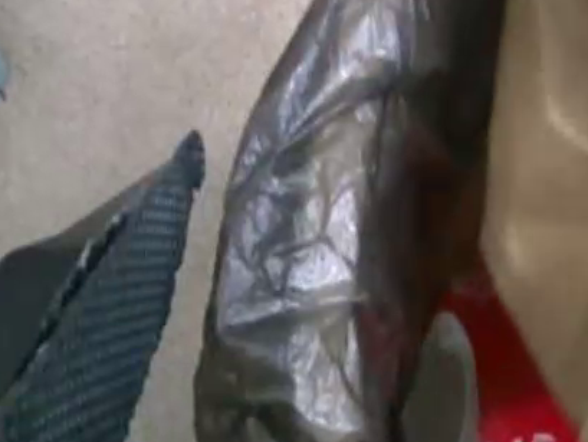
[INFO] measured depth of the surface at 131,45: 44.3 centimeters
[INFO] the surface at 219,124 z distance from camera: 42.7 centimeters
[INFO] true distance the surface at 85,172 to the surface at 15,196: 3.8 centimeters
